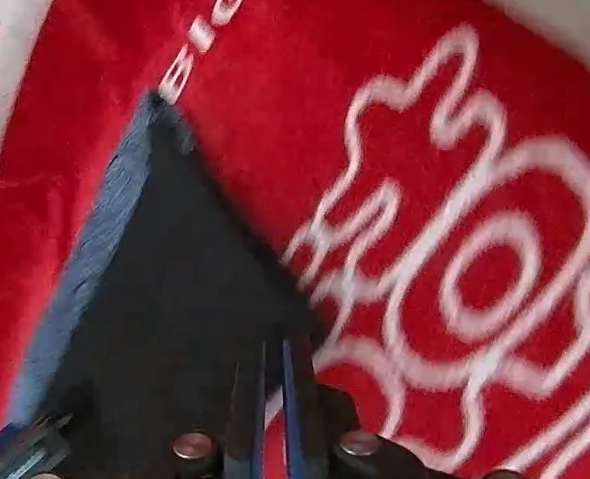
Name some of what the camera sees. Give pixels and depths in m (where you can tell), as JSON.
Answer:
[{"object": "pants", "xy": [164, 260]}, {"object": "blanket", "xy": [437, 50], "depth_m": 0.155}]

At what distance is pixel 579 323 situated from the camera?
0.123 metres

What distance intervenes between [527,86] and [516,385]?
93 millimetres

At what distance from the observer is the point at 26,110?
0.266 metres

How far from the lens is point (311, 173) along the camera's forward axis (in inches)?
7.39

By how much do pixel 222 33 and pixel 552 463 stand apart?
0.236 metres

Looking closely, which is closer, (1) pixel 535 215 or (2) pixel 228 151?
(1) pixel 535 215

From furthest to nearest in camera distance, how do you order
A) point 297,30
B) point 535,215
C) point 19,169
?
point 19,169 → point 297,30 → point 535,215

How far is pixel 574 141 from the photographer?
0.411 feet

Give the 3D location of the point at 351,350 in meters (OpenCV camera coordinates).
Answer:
(0.021, 0.040, 0.171)

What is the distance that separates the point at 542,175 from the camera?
0.131 m

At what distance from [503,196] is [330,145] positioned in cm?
7.2

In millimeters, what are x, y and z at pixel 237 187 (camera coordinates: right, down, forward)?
(-26, -23, 211)

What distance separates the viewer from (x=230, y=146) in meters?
0.215

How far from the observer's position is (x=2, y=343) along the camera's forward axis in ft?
1.312

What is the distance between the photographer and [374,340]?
166 mm

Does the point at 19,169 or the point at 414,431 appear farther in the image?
the point at 19,169

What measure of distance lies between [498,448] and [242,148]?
0.159m
